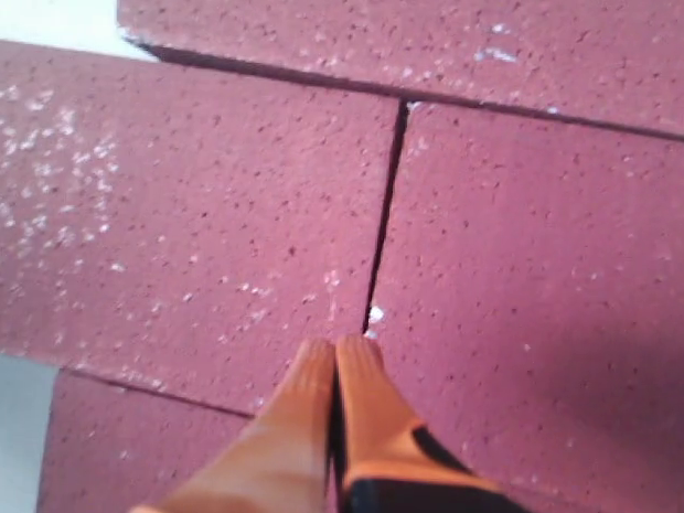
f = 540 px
<question>Depth reading at the spot at pixel 51,309? Answer in a sentence.</question>
<answer>I'd say 20.6 cm.</answer>
<question>Depth reading at the spot at pixel 306,329? Answer in a sentence.</question>
<answer>I'd say 19.0 cm.</answer>
<question>Depth reading at the spot at pixel 538,95? Answer in a sentence.</question>
<answer>I'd say 17.0 cm.</answer>
<question>Depth reading at the spot at pixel 189,11? Answer in a sentence.</question>
<answer>I'd say 18.7 cm.</answer>
<question>Depth reading at the spot at pixel 296,477? Answer in a sentence.</question>
<answer>I'd say 6.8 cm.</answer>
<question>Depth reading at the spot at pixel 417,254? Answer in a sentence.</question>
<answer>I'd say 18.1 cm.</answer>
